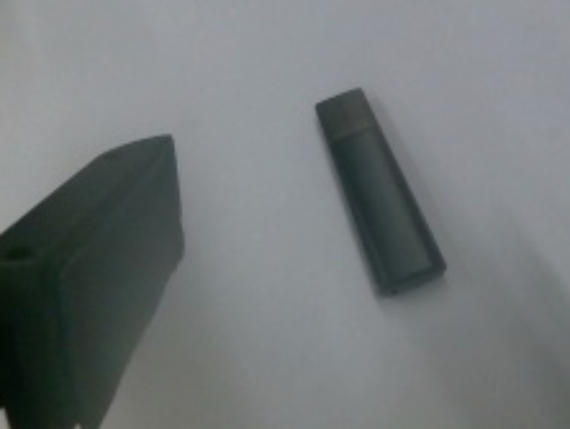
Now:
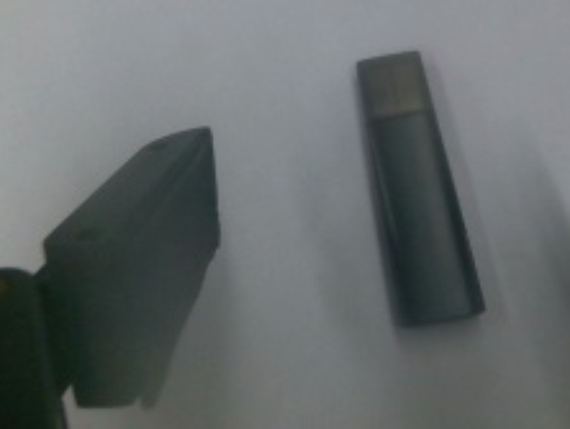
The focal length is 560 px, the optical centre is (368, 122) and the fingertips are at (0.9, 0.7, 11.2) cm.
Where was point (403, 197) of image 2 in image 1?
[363, 190]
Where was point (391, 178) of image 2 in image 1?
[352, 180]
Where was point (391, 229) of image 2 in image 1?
[359, 219]
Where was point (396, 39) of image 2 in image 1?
[344, 85]
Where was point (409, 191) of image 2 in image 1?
[368, 186]
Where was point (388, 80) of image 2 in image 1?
[340, 112]
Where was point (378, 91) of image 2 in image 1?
[334, 121]
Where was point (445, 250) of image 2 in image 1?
[403, 223]
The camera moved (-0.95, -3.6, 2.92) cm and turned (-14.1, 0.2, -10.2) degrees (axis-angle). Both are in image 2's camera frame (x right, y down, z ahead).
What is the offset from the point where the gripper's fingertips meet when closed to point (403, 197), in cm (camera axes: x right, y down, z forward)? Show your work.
Same point in image 1: (363, 190)
Lens distortion: small
With the camera's turn undone = (363, 190) rotated by (14.1, -0.2, 10.2) degrees = (361, 50)
Disparity in y = 50 - 197 = -147 px
Pixels from centre = 50 - 122 = -72 px
Depth = (focal length · move down - pixels from centre · move ahead) / disparity = (560 · (-3.6) - (-72) · 2.92) / (-147) = (-2016 - (-210.24)) / (-147) = -1805.76 / (-147) = 12.3 cm
Right of the camera = (x - centre x) · depth / focal length = (403 - 368) · 12.3 / 560 = 0.8 cm
Down from the camera = (y - centre y) · depth / focal length = (197 - 122) · 12.3 / 560 = 1.6 cm
Offset = (right, down, depth) - fingertips = (0.8, 1.6, 12.3) - (0.9, 0.7, 11.2) = (-0.1, 0.9, 1.1) cm
Between the fingers? maybe
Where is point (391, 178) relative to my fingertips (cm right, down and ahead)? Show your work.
Same point in image 1: (352, 180)
Lens distortion: small
With the camera's turn undone = (352, 180) rotated by (14.1, -0.2, 10.2) degrees = (352, 38)
Disparity in y = 38 - 178 = -140 px
Pixels from centre = 38 - 122 = -84 px
Depth = (focal length · move down - pixels from centre · move ahead) / disparity = (560 · (-3.6) - (-84) · 2.92) / (-140) = (-2016 - (-245.28)) / (-140) = -1770.72 / (-140) = 12.6 cm
Right of the camera = (x - centre x) · depth / focal length = (391 - 368) · 12.6 / 560 = 0.5 cm
Down from the camera = (y - centre y) · depth / focal length = (178 - 122) · 12.6 / 560 = 1.3 cm
Offset = (right, down, depth) - fingertips = (0.5, 1.3, 12.6) - (0.9, 0.7, 11.2) = (-0.4, 0.6, 1.4) cm
Between the fingers? maybe
